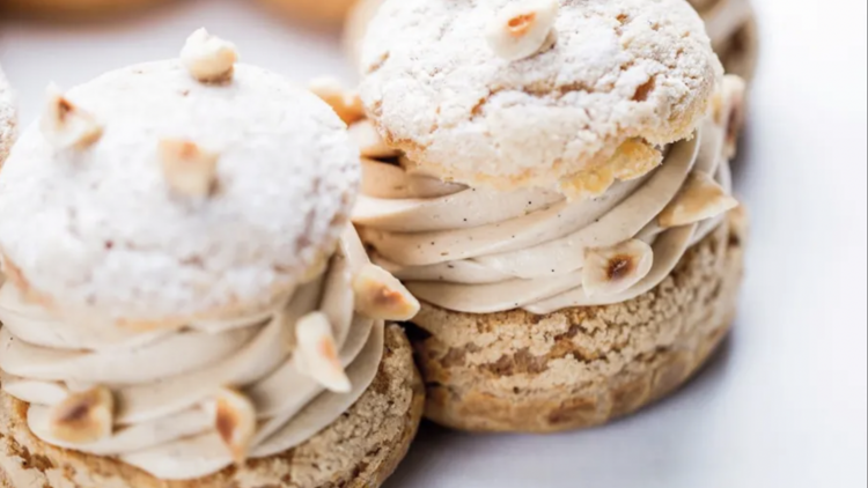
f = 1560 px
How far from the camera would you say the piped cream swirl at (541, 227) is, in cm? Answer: About 24.8 cm.
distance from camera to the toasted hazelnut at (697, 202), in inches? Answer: About 10.1 in.
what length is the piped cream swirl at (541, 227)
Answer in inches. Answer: About 2.3 in.
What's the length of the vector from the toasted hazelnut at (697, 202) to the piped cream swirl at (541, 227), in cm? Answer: About 2.8 cm.
